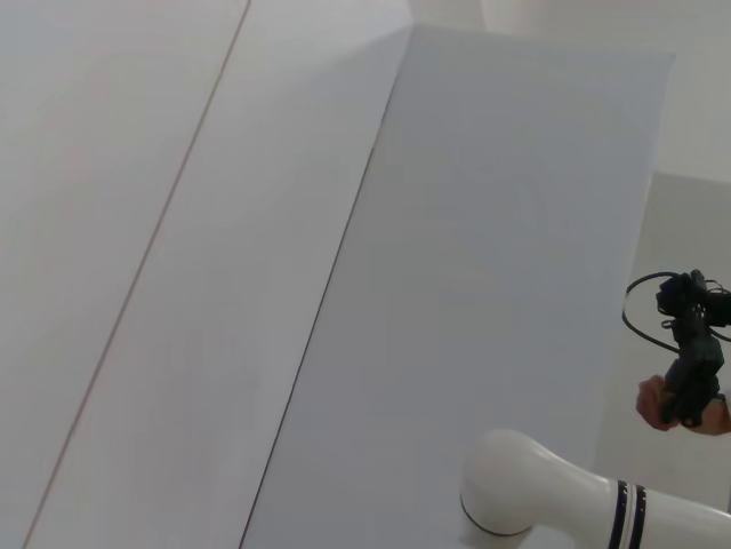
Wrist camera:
Query: How far back from the lens is the point at (668, 90)? Report lengths in cm.
Result: Its depth is about 100.4 centimeters.
Query: What is the Euclidean distance between the point at (98, 29) and the point at (305, 256)? Report lengths in cm.
Result: Around 44.8 centimeters, point to point.
Query: Is the point at (273, 315) at less than 40 centimeters from the camera? (Y/N)
Result: N
Query: How far away does the point at (71, 46) sit from the point where this was shot? Report lengths in cm.
Result: 51.2 centimeters from the camera.
Query: Can you see whether the point at (305, 256) or the point at (652, 336) is farther from the camera?
Result: The point at (652, 336).
Query: Give the 3D distance separating the point at (273, 315) and the point at (652, 336). Report lengths in cm.
Result: Around 133.4 centimeters, point to point.
Query: Seen from the camera, which is farther off, the point at (627, 470) or the point at (98, 29)?
Result: The point at (627, 470) sits farther back.
